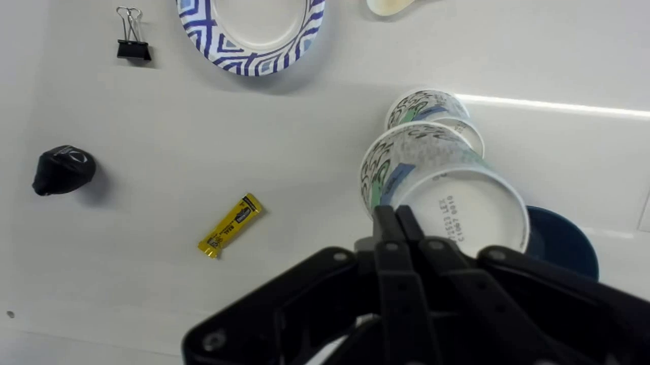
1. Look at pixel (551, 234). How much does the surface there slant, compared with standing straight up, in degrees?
19°
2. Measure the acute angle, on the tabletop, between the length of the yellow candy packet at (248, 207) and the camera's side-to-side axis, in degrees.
46°
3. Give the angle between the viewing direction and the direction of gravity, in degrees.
20°
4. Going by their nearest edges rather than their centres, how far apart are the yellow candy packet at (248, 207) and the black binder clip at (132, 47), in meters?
0.19 meters
